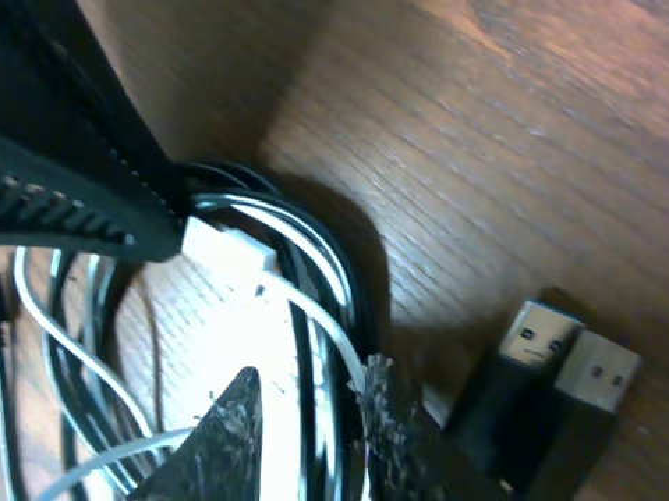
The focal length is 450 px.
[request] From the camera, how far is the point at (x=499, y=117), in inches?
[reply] Approx. 4.0 in.
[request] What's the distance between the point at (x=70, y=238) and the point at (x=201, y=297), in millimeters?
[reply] Approx. 41 mm.
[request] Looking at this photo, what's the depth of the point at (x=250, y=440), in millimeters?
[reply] Approx. 73 mm.
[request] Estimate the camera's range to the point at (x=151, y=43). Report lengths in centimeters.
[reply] Approx. 14.2 cm.
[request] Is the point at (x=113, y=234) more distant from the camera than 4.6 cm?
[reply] Yes.
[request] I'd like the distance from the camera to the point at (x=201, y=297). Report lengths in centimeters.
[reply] Approx. 13.4 cm.
